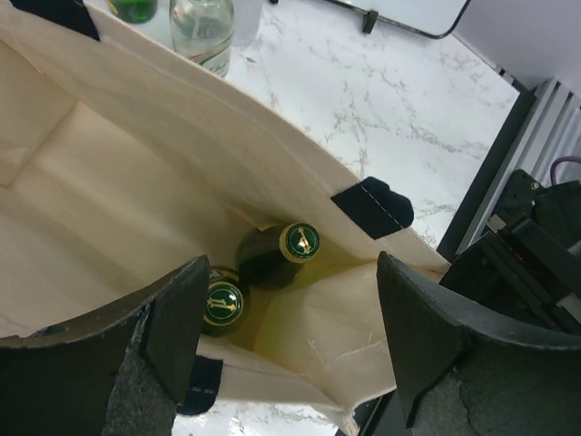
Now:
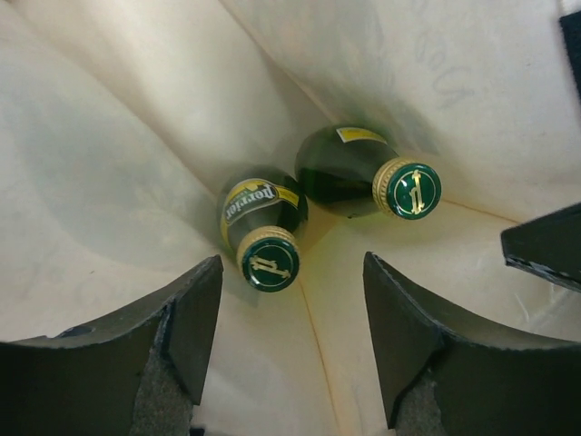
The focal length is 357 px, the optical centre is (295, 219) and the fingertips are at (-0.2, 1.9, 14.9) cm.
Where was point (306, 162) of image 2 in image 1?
[241, 255]
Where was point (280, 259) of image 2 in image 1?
[227, 297]
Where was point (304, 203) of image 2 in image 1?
[245, 284]
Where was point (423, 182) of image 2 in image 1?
[306, 233]
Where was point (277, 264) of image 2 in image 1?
[226, 301]
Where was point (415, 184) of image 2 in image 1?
[301, 235]
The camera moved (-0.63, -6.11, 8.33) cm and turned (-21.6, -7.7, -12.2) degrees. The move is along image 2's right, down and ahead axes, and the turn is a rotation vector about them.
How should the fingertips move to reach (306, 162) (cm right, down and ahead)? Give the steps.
Match in image 1: (241, 255)
Lens distortion: small
Corrected for the turn = (241, 255) rotated by (21.6, 7.7, 12.2) degrees = (297, 111)
Disparity in y = 111 - 162 = -51 px
Pixels from centre = 111 - 219 = -108 px
Depth = (focal length * move down - pixels from centre * move ahead) / disparity = (357 * (-6.11) - (-108) * 8.33) / (-51) = (-2181.27 - (-899.64)) / (-51) = -1281.63 / (-51) = 25.1 cm
Right of the camera = (x - centre x) * depth / focal length = (306 - 295) * 25.1 / 357 = 0.8 cm
Down from the camera = (y - centre y) * depth / focal length = (162 - 219) * 25.1 / 357 = -4.0 cm
From the fingertips = (right, down, depth) - fingertips = (0.8, -4.0, 25.1) - (-0.2, 1.9, 14.9) = (1.0, -5.9, 10.2) cm
Between the fingers? no
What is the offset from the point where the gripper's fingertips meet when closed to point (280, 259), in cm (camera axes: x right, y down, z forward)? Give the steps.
Match in image 1: (227, 297)
Lens distortion: small
Corrected for the turn = (227, 297) rotated by (21.6, 7.7, 12.2) degrees = (276, 151)
Disparity in y = 151 - 259 = -108 px
Pixels from centre = 151 - 219 = -68 px
Depth = (focal length * move down - pixels from centre * move ahead) / disparity = (357 * (-6.11) - (-68) * 8.33) / (-108) = (-2181.27 - (-566.44)) / (-108) = -1614.83 / (-108) = 15.0 cm
Right of the camera = (x - centre x) * depth / focal length = (280 - 295) * 15.0 / 357 = -0.6 cm
Down from the camera = (y - centre y) * depth / focal length = (259 - 219) * 15.0 / 357 = 1.7 cm
From the fingertips = (right, down, depth) - fingertips = (-0.6, 1.7, 15.0) - (-0.2, 1.9, 14.9) = (-0.4, -0.2, 0.1) cm
Between the fingers? yes
